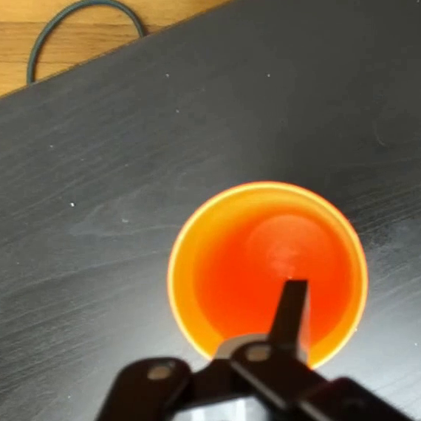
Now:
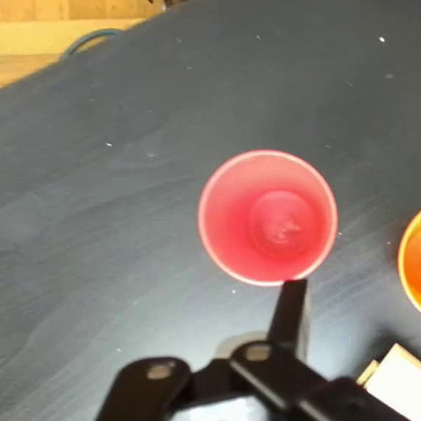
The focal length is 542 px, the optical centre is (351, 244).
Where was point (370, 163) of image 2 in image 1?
[400, 246]
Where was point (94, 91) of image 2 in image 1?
[54, 135]
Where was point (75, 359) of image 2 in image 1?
out of view
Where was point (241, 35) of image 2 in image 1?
[247, 71]
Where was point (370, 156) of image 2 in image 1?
[401, 236]
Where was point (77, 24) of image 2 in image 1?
out of view
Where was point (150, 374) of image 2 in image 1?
on the gripper
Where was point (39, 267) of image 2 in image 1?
out of view
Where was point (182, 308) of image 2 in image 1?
hidden
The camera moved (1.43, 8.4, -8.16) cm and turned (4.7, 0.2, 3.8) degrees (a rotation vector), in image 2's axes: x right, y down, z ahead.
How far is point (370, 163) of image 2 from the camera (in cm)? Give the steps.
Same point in image 1: (400, 246)
Lens distortion: small
Without the rotation = (400, 246) rotated by (-4.7, -0.2, -3.8) degrees = (400, 287)
Parallax in y = 287 - 163 = 124 px
Pixels from centre = 287 - 244 = 43 px
Depth = (focal length * move down - pixels from centre * move ahead) / parallax = (542 * 8.4 - 43 * (-8.16)) / 124 = (4552.8 - (-350.88)) / 124 = 4903.68 / 124 = 39.5 cm
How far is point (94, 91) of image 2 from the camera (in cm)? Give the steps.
Same point in image 1: (54, 135)
Lens distortion: small
Without the rotation = (54, 135) rotated by (-4.7, -0.2, -3.8) degrees = (50, 200)
Parallax in y = 200 - 91 = 109 px
Pixels from centre = 200 - 244 = -44 px
Depth = (focal length * move down - pixels from centre * move ahead) / parallax = (542 * 8.4 - (-44) * (-8.16)) / 109 = (4552.8 - 359.04) / 109 = 4193.76 / 109 = 38.5 cm
